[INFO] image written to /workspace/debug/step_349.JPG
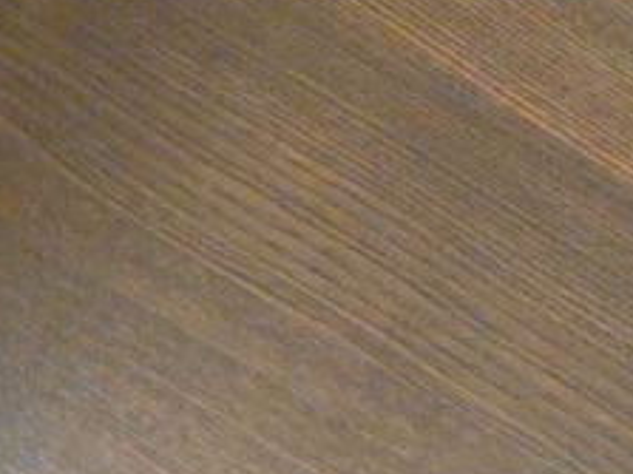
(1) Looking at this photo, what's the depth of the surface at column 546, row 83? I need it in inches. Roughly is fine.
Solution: approximately 14 in
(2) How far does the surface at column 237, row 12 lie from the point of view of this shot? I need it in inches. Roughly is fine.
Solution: approximately 14 in
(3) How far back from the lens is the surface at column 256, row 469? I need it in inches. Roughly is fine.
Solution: approximately 13 in
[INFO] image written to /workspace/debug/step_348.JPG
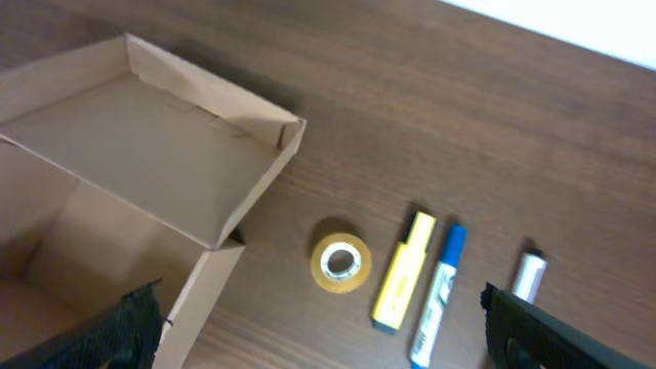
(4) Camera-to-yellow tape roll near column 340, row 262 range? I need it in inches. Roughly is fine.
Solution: approximately 13 in
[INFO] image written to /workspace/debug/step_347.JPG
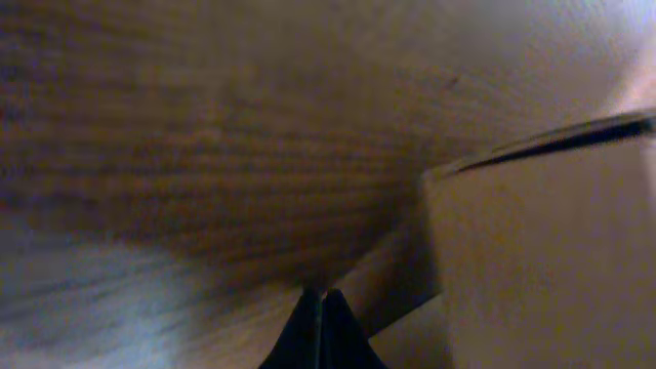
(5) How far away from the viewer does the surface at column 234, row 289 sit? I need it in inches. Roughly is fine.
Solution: approximately 3 in
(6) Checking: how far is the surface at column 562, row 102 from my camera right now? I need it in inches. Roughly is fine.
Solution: approximately 6 in
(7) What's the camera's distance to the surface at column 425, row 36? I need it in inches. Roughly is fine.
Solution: approximately 3 in
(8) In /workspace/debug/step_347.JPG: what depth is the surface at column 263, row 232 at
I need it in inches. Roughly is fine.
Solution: approximately 3 in
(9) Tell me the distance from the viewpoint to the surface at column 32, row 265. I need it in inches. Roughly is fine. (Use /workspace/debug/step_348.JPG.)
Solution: approximately 13 in
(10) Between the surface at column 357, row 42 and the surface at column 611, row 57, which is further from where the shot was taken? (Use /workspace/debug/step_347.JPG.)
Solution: the surface at column 611, row 57
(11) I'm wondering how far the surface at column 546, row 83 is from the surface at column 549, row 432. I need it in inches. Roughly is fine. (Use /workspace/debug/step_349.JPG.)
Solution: approximately 5 in
